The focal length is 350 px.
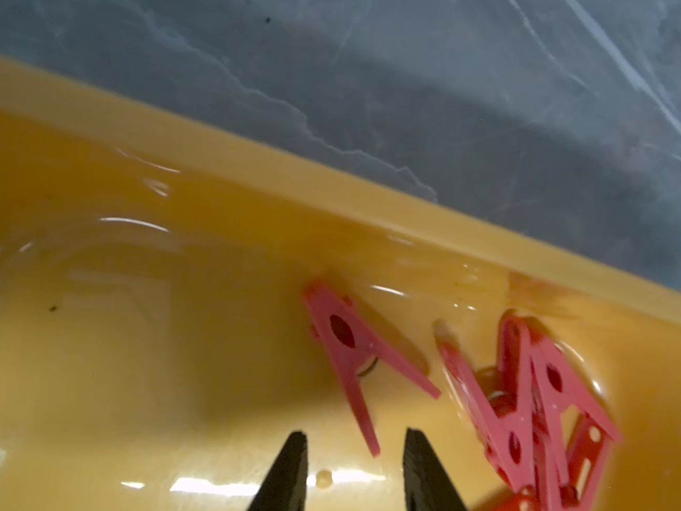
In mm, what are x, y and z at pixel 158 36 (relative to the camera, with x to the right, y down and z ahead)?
(-54, -61, 107)

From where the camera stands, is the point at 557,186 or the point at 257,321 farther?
the point at 557,186

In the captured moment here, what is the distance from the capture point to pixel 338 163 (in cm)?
11.9

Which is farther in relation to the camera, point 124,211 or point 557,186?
point 557,186

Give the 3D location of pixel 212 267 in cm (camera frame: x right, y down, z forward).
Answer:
(-3.8, 0.3, 10.8)

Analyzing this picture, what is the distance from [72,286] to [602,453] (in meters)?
0.182

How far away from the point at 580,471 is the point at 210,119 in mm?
173

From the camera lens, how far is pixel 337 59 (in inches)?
4.57

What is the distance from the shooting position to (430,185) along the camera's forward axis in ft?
0.410

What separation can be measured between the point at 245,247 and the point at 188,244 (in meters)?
0.016

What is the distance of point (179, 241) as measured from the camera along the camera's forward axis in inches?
4.17

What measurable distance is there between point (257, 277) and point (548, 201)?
0.114m

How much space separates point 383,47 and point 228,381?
115 mm

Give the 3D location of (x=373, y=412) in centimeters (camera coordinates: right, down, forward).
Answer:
(1.2, 5.0, 12.1)

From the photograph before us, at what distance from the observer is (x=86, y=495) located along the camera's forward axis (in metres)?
0.109

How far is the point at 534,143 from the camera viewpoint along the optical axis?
131mm

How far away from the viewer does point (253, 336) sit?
0.112 meters

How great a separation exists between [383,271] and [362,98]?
0.056m

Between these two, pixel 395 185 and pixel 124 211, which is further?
pixel 395 185

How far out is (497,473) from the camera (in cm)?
12.4

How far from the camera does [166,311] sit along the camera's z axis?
0.107m
